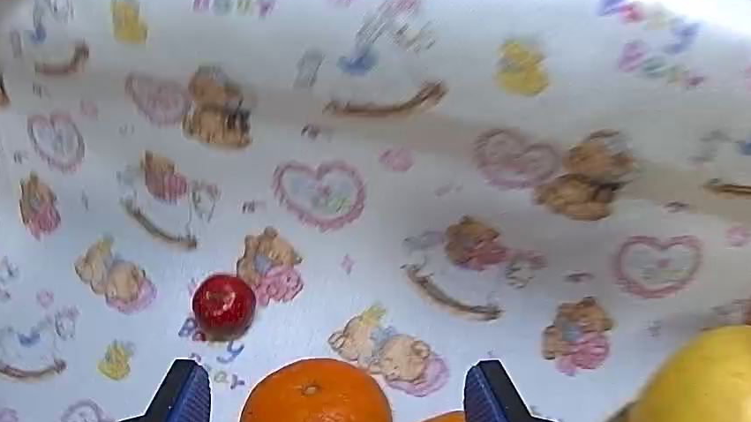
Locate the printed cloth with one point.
(512,94)

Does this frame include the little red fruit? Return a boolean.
true

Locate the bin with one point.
I can't see the bin here.

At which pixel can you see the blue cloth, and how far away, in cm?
I don't see a blue cloth.

